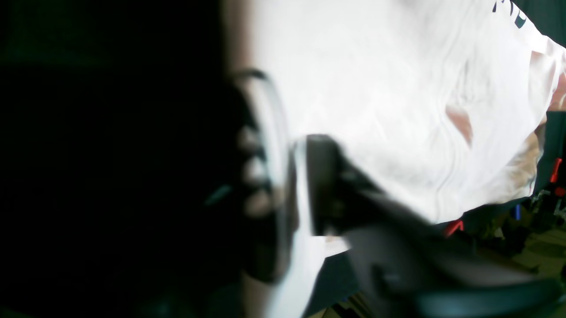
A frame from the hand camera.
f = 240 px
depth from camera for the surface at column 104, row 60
Roughly 8.6 cm.

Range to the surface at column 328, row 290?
Roughly 18.7 cm.

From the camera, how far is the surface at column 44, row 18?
Roughly 7.6 cm.

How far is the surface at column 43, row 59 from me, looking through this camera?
Roughly 7.8 cm.

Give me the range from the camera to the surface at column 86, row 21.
Roughly 8.1 cm.

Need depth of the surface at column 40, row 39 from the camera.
Roughly 7.6 cm.

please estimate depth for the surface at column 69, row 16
Roughly 7.8 cm.

